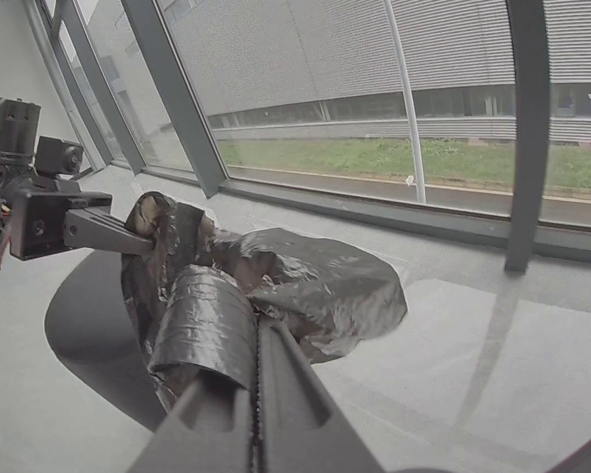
Question: Estimate the distance from the camera to the point at (276, 207). Tell me briefly.
Answer: Somewhere near 52.6 inches.

Question: Tell me how far into the scene the point at (80, 208) sits, measured from the camera. Tell me briefly.
Answer: Roughly 7.6 inches from the viewpoint.

Question: Which one's nearer, the point at (293, 146) or the point at (388, 408)? Answer in a sentence.
Answer: The point at (388, 408) is closer to the camera.

Question: The point at (260, 134) is how far from the camera? Tell me briefly.
Answer: 47.3 inches or so.

Question: Given 20 inches, is the point at (256, 76) nearer the camera than that? Write 1 for yes and 0 for no.
Answer: 0

